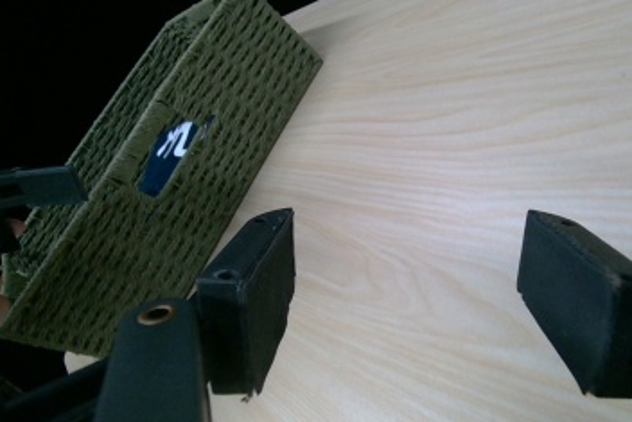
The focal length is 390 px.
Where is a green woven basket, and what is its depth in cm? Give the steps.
Pixel: (114, 252)
Endpoints: (45, 346), (275, 14)
Span in pixels = √((275 − 45)² + (346 − 14)²) = 404 px
Actual span ≈ 37.5 cm
Depth = focal length × actual span / span in pixels = 390 × 37.5 / 404 = 36.2 cm
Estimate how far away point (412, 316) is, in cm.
22.1
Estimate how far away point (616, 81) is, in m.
0.21
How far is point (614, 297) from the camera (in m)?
0.06
